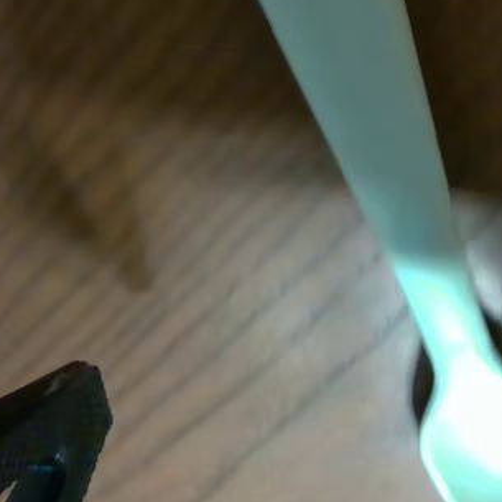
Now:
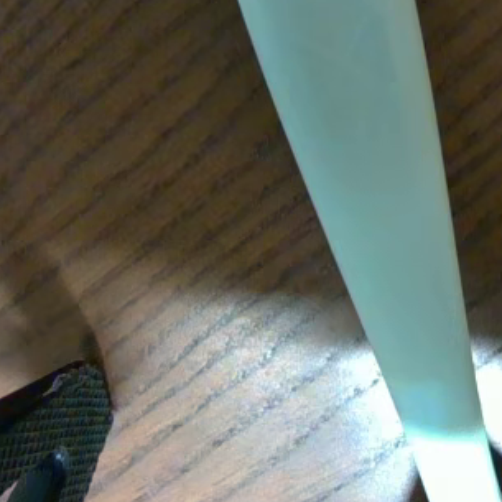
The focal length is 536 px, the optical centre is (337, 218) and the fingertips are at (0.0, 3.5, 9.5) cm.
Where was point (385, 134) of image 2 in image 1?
[362, 23]
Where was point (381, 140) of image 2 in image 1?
[358, 30]
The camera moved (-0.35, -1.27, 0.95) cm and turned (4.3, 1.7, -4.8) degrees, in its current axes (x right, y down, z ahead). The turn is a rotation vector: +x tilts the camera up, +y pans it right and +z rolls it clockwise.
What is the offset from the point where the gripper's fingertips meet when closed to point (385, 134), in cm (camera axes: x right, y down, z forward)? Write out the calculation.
Match in image 1: (362, 23)
Lens distortion: small
With the camera's turn undone = (362, 23) rotated by (-4.3, -1.7, 4.8) degrees = (360, 70)
Shift in y = 70 - 134 = -64 px
Pixels from centre = 70 - 218 = -148 px
Depth = (focal length * move down - pixels from centre * move ahead) / shift = (536 * (-1.27) - (-148) * 0.95) / (-64) = (-680.72 - (-140.6)) / (-64) = -540.12 / (-64) = 8.4 cm
Right of the camera = (x - centre x) * depth / focal length = (385 - 337) * 8.4 / 536 = 0.8 cm
Down from the camera = (y - centre y) * depth / focal length = (134 - 218) * 8.4 / 536 = -1.3 cm
From the fingertips = (right, down, depth) - fingertips = (0.8, -1.3, 8.4) - (0.0, 3.5, 9.5) = (0.8, -4.8, -1.1) cm
Would the fingertips close on that exact spot? no
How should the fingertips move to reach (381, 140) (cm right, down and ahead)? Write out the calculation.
Match in image 1: (358, 30)
Lens distortion: small
With the camera's turn undone = (358, 30) rotated by (-4.3, -1.7, 4.8) degrees = (355, 76)
Shift in y = 76 - 140 = -64 px
Pixels from centre = 76 - 218 = -142 px
Depth = (focal length * move down - pixels from centre * move ahead) / shift = (536 * (-1.27) - (-142) * 0.95) / (-64) = (-680.72 - (-134.9)) / (-64) = -545.82 / (-64) = 8.5 cm
Right of the camera = (x - centre x) * depth / focal length = (381 - 337) * 8.5 / 536 = 0.7 cm
Down from the camera = (y - centre y) * depth / focal length = (140 - 218) * 8.5 / 536 = -1.2 cm
From the fingertips = (right, down, depth) - fingertips = (0.7, -1.2, 8.5) - (0.0, 3.5, 9.5) = (0.7, -4.7, -1.0) cm
Would the fingertips close on that exact spot? no
